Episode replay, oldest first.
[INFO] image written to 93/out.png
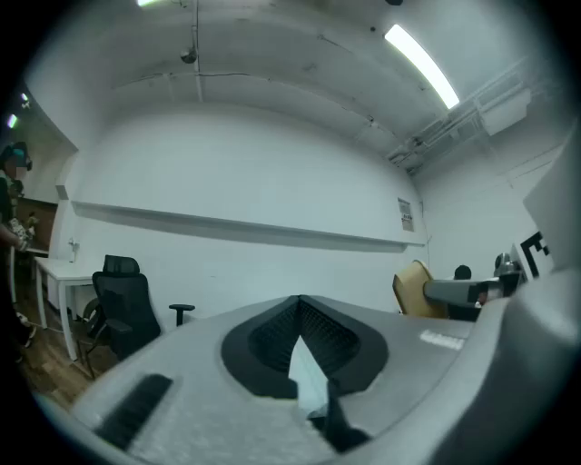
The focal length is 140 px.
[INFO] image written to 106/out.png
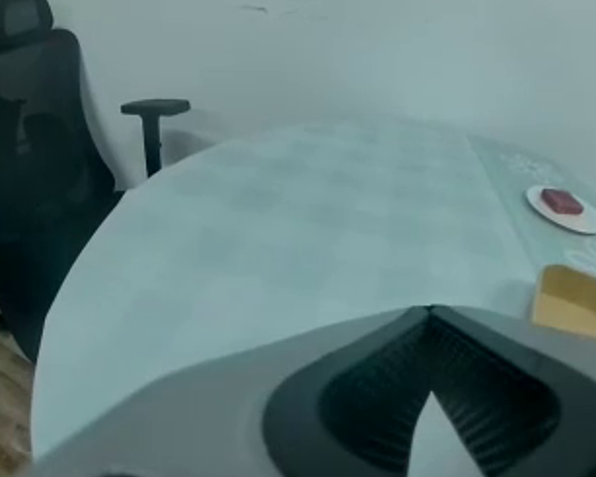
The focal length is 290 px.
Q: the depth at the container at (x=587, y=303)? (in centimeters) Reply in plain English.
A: Somewhere near 21 cm.
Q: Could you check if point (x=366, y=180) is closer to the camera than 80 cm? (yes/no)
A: yes
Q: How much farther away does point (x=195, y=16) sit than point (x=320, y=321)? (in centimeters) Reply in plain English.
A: Roughly 46 cm farther from the camera.
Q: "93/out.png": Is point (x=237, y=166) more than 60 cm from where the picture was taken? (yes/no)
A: yes
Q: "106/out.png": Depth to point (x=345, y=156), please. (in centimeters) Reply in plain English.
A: I'd say 51 cm.
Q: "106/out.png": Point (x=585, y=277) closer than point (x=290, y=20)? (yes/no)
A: yes
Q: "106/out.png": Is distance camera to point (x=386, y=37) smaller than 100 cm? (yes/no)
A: yes
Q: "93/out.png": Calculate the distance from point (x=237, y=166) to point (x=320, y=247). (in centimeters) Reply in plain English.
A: approx 123 cm
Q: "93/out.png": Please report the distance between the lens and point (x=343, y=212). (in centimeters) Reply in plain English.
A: I'd say 154 cm.
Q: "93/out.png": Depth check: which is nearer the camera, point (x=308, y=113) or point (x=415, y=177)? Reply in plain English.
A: Point (x=308, y=113) sits closer.
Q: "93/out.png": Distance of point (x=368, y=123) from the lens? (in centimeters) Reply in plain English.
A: About 147 cm from the camera.
